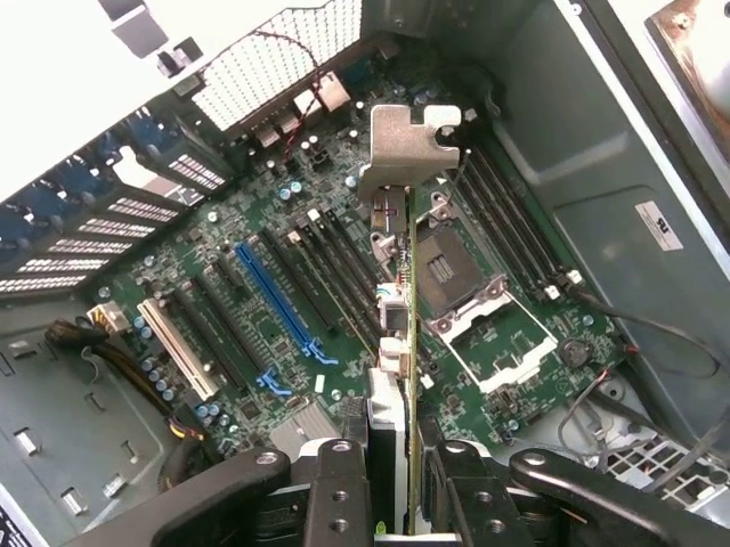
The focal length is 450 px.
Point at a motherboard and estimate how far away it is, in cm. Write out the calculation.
Location: (257, 307)
Endpoints: (194, 414), (527, 188)
Apparent size = sqrt((527 - 194)^2 + (414 - 188)^2) = 402 px
Actual size: about 30.7 cm
Depth = focal length * actual size / apparent size = 450 * 30.7 / 402 = 34.4 cm
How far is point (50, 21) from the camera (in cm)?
34.6
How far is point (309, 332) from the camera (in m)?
0.342
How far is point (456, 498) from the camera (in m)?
0.084
